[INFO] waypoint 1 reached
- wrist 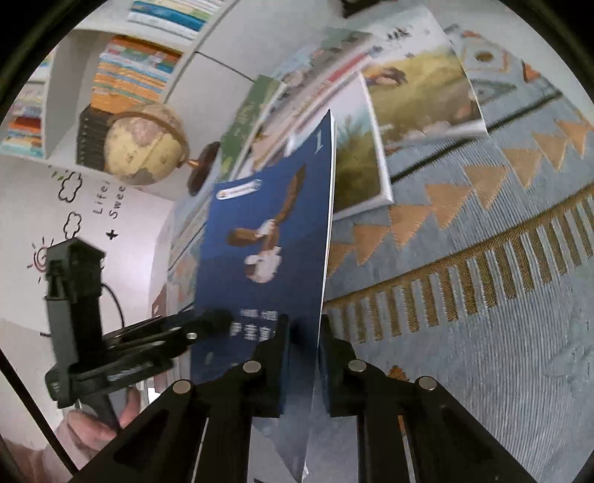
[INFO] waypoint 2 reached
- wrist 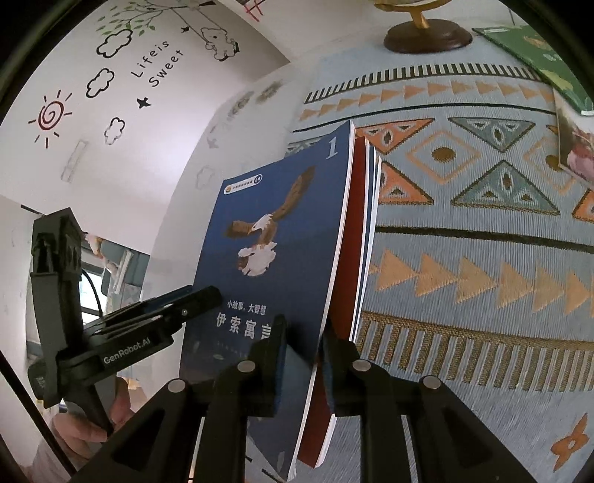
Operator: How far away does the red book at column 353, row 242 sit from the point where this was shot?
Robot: 0.121 m.
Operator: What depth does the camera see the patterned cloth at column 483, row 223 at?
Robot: 0.108 m.
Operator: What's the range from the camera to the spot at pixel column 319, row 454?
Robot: 0.097 m.
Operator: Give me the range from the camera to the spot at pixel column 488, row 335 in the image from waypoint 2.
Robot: 0.091 m.
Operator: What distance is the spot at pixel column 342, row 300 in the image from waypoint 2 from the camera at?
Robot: 0.115 m.
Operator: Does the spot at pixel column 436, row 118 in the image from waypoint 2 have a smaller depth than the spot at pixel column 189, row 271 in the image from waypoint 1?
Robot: Yep.
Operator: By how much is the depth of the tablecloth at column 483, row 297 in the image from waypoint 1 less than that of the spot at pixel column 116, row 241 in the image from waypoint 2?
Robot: 0.961 m.
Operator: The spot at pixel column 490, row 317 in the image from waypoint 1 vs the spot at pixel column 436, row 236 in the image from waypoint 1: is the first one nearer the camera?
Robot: Yep.
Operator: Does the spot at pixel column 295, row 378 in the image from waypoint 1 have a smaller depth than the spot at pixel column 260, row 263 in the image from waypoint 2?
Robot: Yep.
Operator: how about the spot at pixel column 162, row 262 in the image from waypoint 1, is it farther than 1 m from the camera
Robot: Nope.
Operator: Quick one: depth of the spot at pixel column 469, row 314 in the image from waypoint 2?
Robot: 0.102 m.
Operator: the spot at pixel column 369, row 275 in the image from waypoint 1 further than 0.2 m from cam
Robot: Nope.
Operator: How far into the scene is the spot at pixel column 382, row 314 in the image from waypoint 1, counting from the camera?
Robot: 0.117 m.
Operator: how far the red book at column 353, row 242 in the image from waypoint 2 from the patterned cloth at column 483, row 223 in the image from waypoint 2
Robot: 0.088 m.
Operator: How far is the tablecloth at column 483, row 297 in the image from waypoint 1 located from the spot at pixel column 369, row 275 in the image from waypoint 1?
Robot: 0.066 m.
